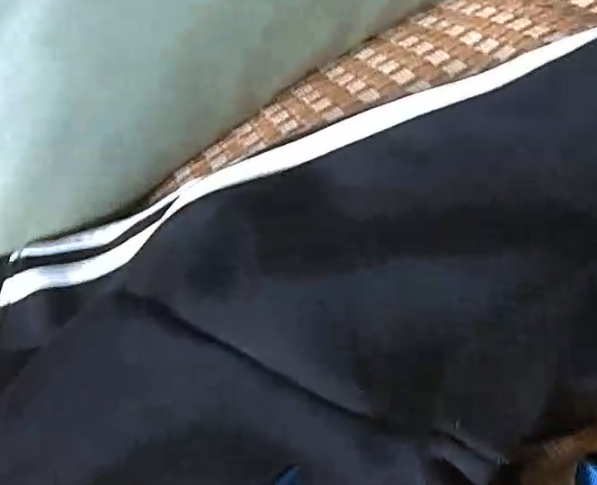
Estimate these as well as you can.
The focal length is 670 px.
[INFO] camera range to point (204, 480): 7.5 inches
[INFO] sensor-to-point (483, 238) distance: 7.6 inches
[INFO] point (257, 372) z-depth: 7.9 inches
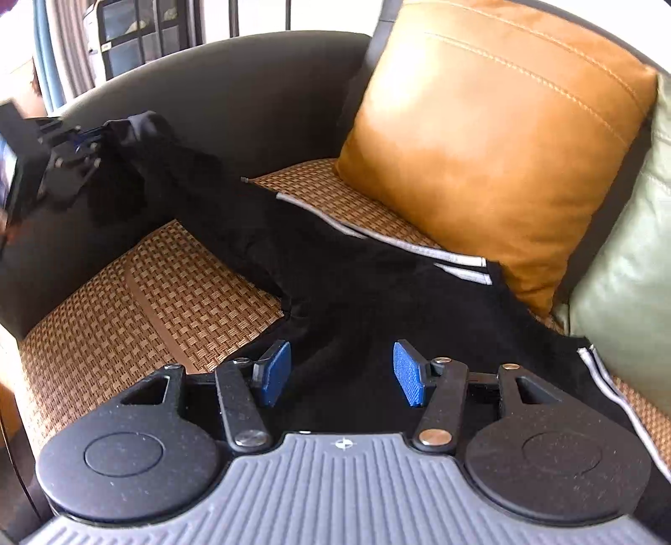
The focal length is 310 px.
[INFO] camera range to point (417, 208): 17.7 inches
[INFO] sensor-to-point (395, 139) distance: 17.0 inches
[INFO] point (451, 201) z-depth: 15.9 inches
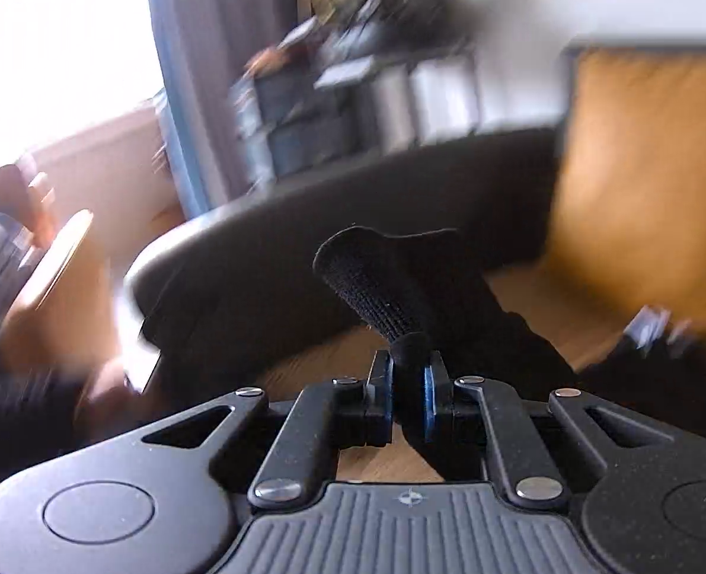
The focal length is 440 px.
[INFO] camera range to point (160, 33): 60.2 inches
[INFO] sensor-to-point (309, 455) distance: 2.6 inches
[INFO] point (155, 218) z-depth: 87.3 inches
